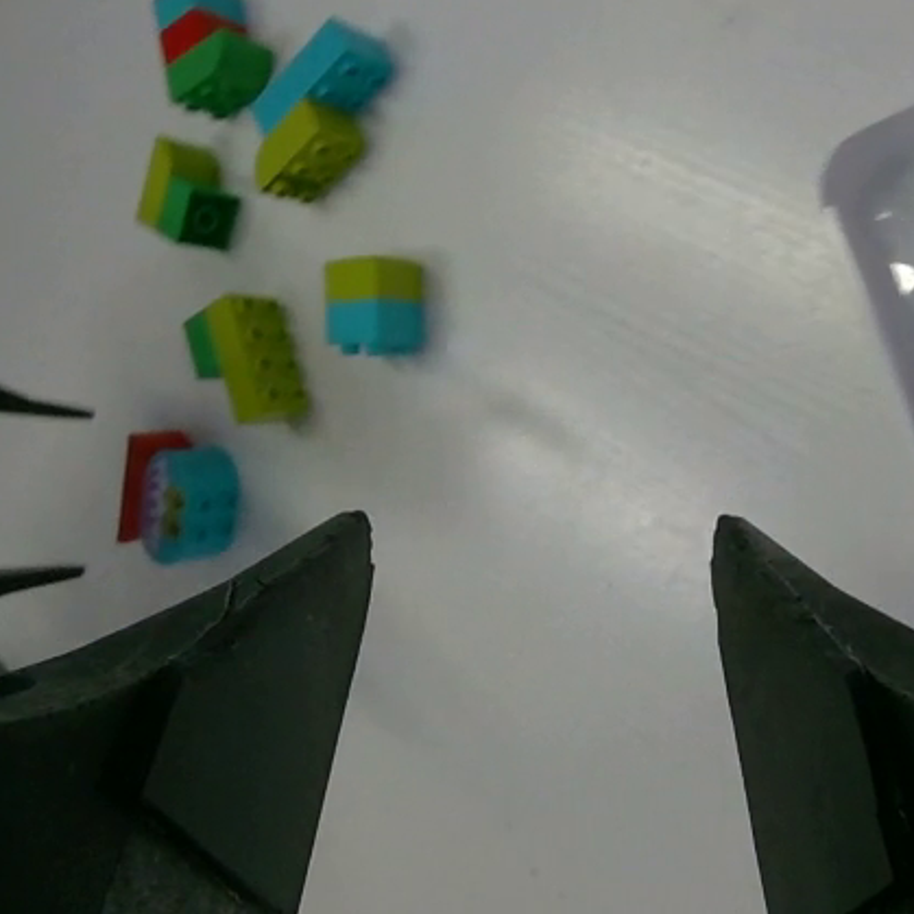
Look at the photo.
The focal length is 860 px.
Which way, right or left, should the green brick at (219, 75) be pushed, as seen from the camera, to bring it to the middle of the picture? right
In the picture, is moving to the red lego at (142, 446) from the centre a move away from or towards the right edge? away from
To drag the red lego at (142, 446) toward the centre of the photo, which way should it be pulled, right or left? right
